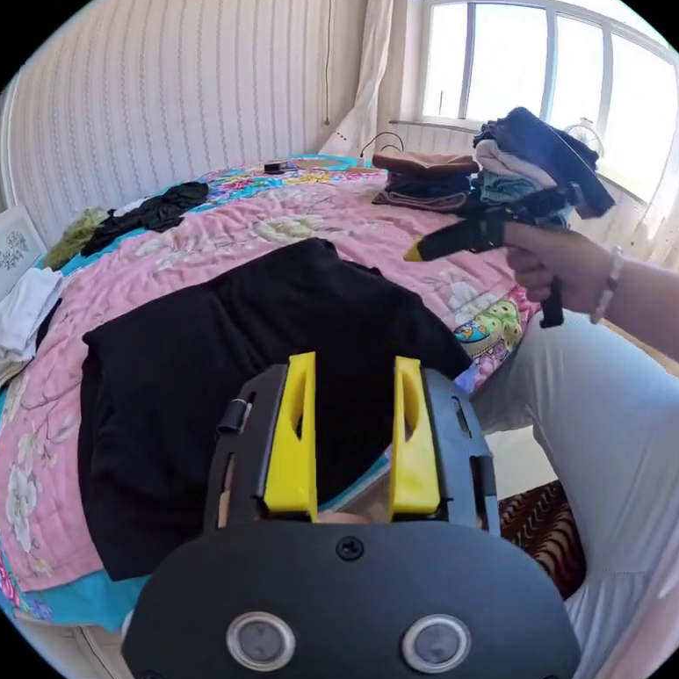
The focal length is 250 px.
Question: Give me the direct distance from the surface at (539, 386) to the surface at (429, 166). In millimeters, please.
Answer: about 635 millimetres

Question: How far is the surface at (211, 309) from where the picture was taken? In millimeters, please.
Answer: about 295 millimetres

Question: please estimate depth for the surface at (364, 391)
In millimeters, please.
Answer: about 243 millimetres

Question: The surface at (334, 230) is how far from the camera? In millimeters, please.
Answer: about 504 millimetres

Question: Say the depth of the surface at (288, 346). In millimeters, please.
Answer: about 265 millimetres

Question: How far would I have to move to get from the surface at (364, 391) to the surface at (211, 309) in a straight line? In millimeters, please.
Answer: about 217 millimetres

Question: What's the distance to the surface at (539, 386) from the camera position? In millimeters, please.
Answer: about 287 millimetres

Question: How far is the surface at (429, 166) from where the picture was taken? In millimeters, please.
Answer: about 576 millimetres

